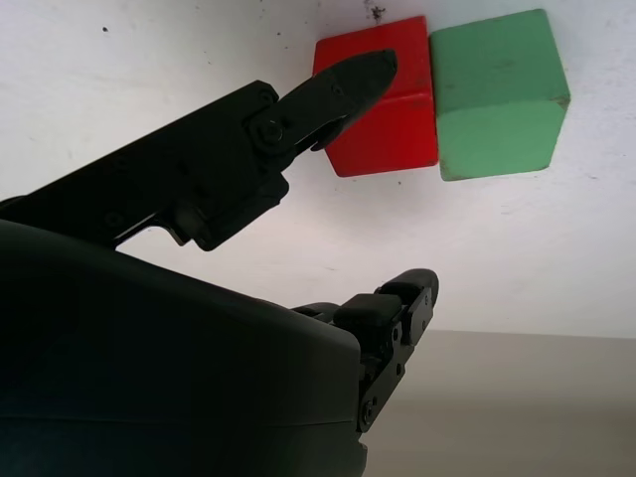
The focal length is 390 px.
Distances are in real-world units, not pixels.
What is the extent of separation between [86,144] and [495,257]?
0.363 m

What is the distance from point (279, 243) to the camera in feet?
1.260

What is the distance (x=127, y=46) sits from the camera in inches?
7.34

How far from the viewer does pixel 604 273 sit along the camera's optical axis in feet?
1.343

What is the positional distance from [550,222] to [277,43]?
26.2 centimetres

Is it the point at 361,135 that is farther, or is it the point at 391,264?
the point at 391,264

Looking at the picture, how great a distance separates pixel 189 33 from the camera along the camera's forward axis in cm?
17.9

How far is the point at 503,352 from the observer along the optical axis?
2.375ft

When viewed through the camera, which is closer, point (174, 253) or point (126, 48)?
point (126, 48)

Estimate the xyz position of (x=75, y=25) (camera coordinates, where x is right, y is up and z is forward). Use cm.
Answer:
(-11.6, 9.9, 17.8)

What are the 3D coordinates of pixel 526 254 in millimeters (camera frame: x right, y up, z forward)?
(196, -15, 381)

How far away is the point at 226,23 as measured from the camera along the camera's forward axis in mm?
174

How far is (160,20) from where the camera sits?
0.571 feet

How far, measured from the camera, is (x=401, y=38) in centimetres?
16.3

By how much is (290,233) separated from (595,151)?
0.239 m

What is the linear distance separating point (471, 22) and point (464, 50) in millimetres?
17

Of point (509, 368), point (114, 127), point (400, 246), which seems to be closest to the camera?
point (114, 127)

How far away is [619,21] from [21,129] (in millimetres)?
327

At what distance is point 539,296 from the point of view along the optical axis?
48.7 cm

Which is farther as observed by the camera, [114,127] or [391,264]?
[391,264]

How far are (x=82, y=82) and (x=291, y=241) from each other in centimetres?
21.6

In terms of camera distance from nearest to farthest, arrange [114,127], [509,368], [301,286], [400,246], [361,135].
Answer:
[361,135] → [114,127] → [400,246] → [301,286] → [509,368]

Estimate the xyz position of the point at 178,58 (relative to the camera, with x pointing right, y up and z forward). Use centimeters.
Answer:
(-7.3, 9.0, 19.2)
